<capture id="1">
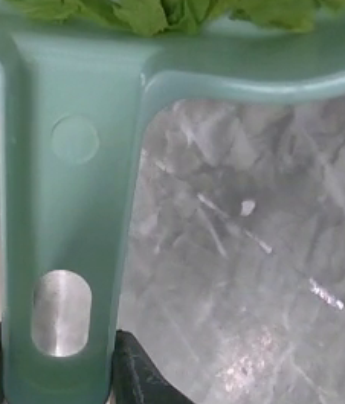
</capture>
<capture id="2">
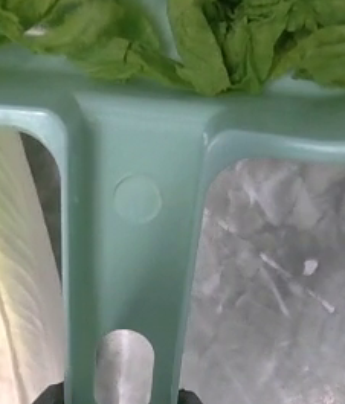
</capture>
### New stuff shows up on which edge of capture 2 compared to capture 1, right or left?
Left.

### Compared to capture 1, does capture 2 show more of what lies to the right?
No.

